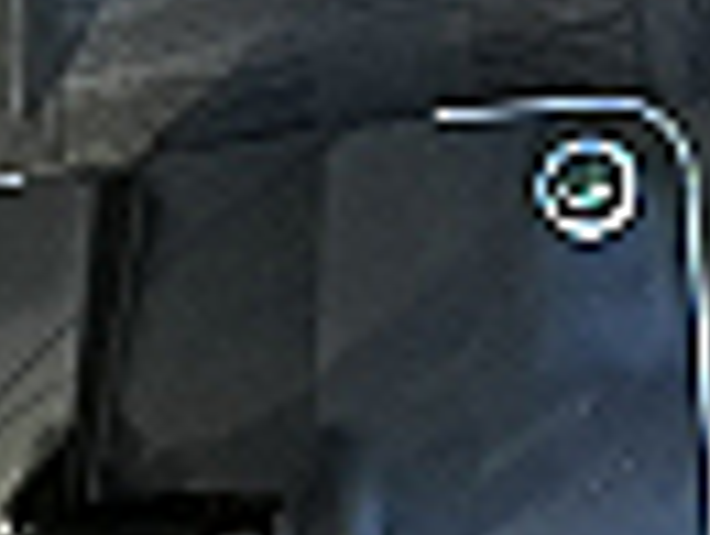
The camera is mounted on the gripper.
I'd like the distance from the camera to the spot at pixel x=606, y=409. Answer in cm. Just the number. 51.7
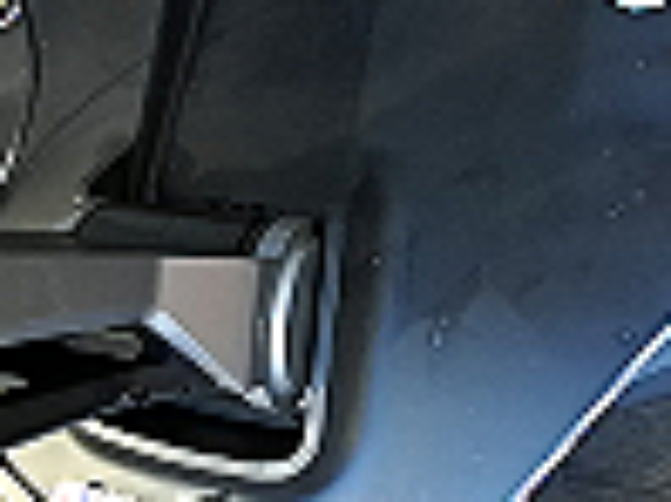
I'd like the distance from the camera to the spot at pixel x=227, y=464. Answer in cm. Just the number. 39.7
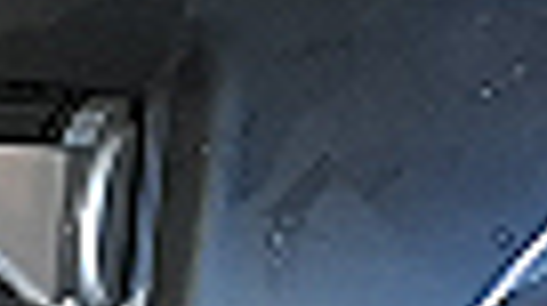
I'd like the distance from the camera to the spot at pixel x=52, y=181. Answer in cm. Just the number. 31.7
